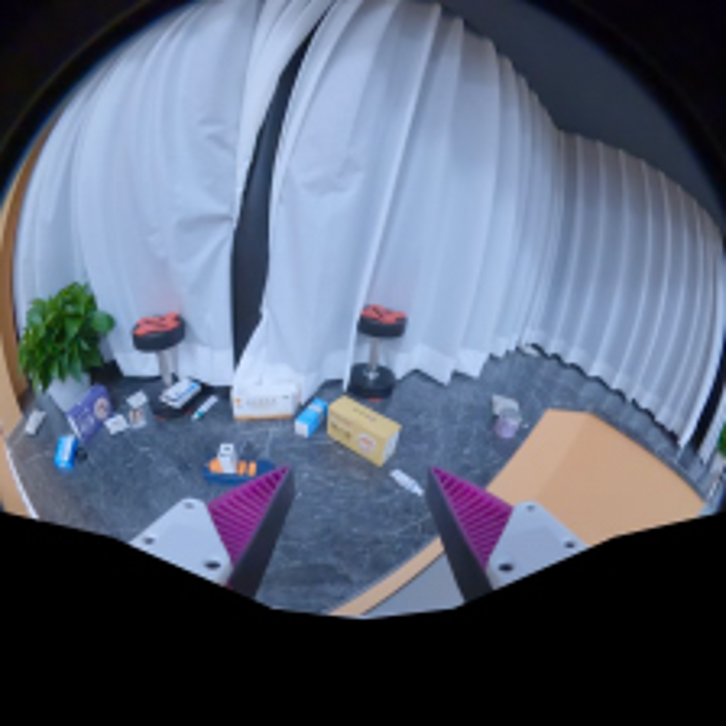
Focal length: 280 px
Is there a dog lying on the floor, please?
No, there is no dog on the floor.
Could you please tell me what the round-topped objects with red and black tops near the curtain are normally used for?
Sitting on
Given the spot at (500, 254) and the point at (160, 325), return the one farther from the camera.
the spot at (500, 254)
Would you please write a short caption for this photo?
A gripper faces a dark floor scattered with boxes and small items in front of long white curtains.
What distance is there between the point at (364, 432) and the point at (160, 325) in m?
approximately 0.590 metres
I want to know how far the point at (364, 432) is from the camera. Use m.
approximately 0.648 metres
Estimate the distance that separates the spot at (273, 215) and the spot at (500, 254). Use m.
approximately 0.753 metres
